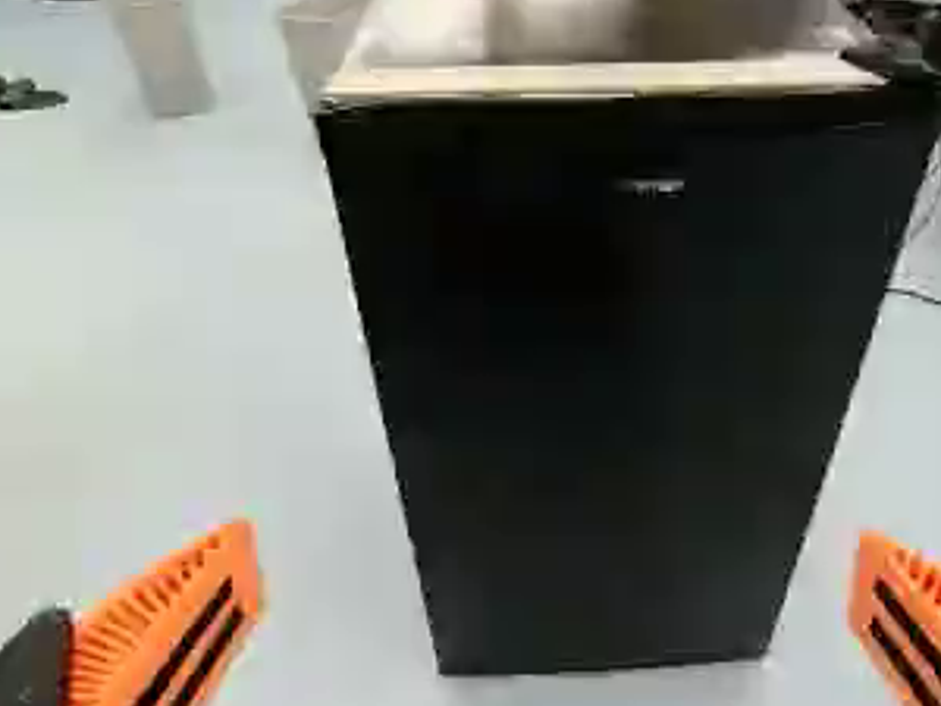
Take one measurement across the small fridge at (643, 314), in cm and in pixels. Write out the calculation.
True span ≈ 45.6 cm
Endpoints: (365, 328), (879, 303)
Apparent span = √((879 - 365)² + (328 - 303)²) = 515 px
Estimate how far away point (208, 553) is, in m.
0.160
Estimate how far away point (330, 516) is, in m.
1.263
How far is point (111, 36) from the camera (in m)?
3.391
